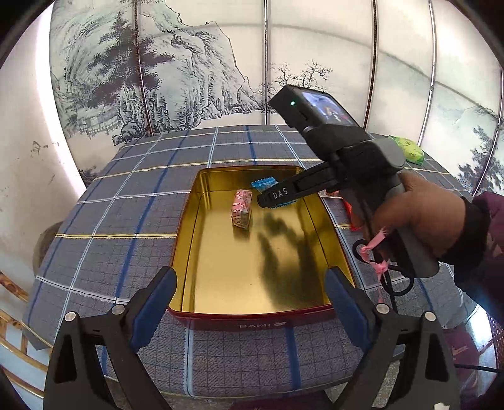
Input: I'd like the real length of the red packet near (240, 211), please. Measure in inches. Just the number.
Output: 2.2
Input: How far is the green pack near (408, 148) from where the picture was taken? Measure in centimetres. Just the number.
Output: 46.9
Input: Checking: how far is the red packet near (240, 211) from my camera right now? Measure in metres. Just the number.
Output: 0.260
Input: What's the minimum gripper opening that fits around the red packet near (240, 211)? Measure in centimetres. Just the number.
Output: 2.6
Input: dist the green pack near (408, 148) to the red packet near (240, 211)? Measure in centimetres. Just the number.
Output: 63.0
